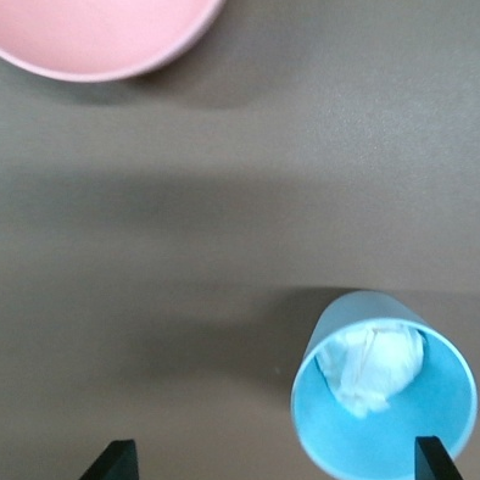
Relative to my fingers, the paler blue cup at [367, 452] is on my right.
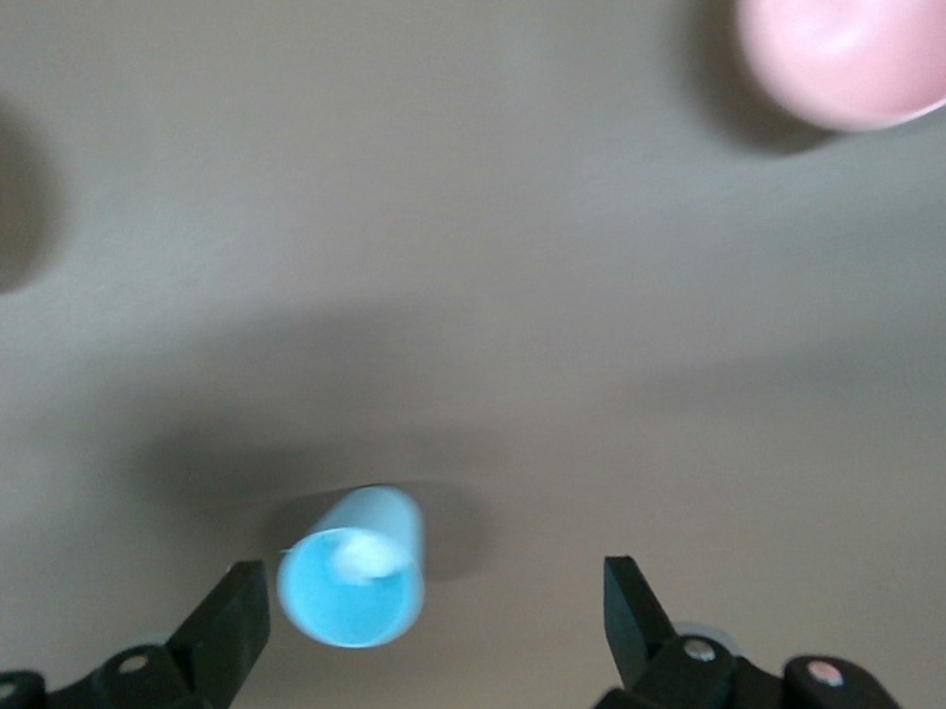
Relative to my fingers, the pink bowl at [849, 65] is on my right.
